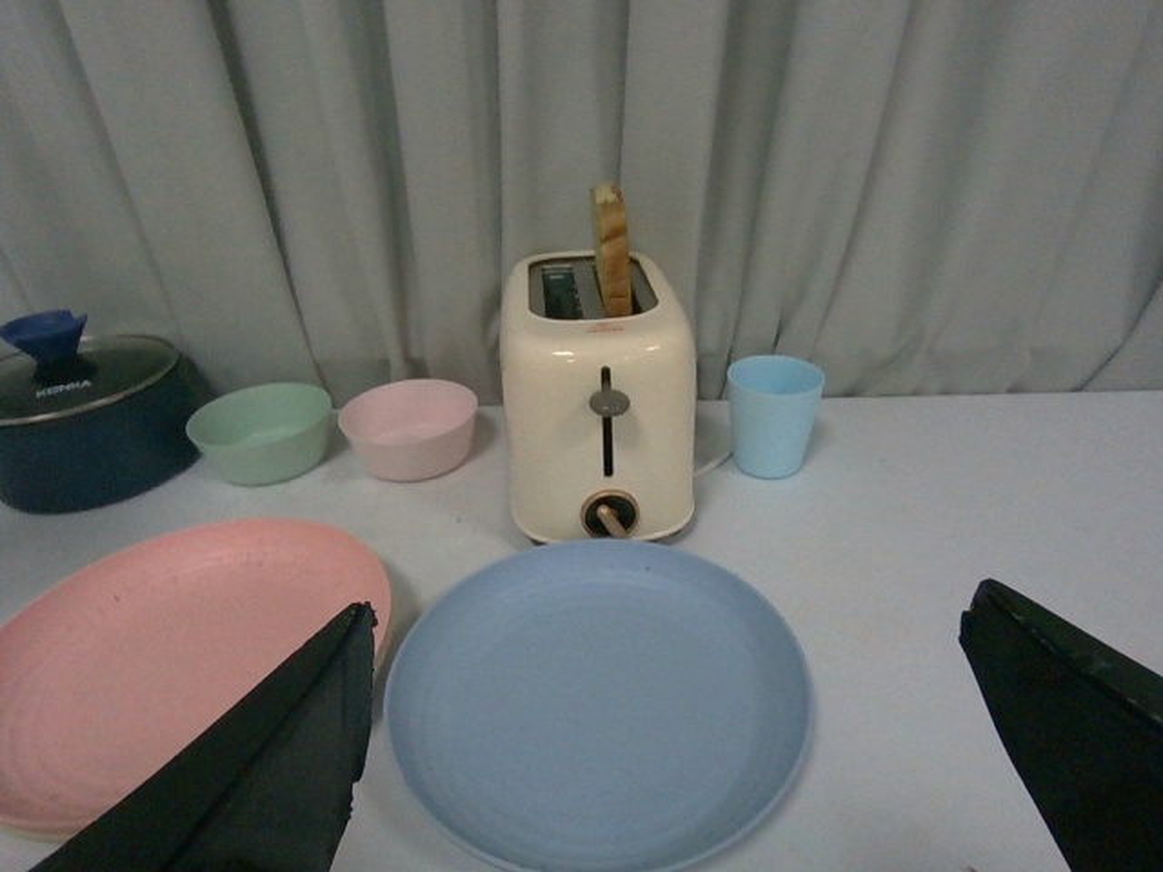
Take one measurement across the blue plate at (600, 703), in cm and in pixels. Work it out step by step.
Real size ≈ 22.2 cm
Edge pixels: (386, 705), (811, 705)
Apparent size = 811 - 386 = 425 px
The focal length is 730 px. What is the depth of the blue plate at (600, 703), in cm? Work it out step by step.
Depth = focal length · real size / apparent size = 730 · 22.2 / 425 = 38.1 cm
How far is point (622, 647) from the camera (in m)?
0.436
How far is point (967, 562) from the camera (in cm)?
50.4
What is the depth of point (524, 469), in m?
0.491
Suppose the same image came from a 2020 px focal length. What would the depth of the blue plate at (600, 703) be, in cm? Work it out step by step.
Depth = focal length · real size / apparent size = 2020 · 22.2 / 425 = 105.5 cm
